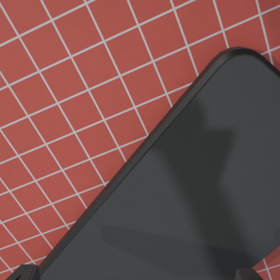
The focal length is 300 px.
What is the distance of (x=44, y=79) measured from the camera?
10.4 centimetres

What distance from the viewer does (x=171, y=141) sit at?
0.105 metres

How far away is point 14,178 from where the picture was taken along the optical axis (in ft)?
0.398

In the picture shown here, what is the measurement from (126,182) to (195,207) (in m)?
0.029

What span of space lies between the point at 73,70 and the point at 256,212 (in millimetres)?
89

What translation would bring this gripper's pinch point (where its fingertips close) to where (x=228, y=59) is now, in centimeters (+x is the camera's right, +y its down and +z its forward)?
(2.8, -6.9, -0.4)

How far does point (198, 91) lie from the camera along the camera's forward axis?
0.097 metres

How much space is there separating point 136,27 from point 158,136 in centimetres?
3.7

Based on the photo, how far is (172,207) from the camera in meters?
0.117

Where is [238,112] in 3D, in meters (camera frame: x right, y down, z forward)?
(0.033, -0.009, 0.100)

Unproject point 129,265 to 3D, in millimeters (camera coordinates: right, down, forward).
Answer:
(-5, 55, 130)

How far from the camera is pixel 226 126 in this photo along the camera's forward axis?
0.335 feet

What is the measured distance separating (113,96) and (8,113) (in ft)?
0.129

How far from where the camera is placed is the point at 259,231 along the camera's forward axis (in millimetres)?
121

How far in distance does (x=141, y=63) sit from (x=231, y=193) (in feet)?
0.195

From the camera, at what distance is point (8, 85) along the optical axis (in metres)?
0.105

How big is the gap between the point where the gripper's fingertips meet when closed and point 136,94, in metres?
0.061

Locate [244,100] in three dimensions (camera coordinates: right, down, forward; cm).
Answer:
(3.5, -1.3, 9.8)

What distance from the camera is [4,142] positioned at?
0.376ft

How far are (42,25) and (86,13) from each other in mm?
15
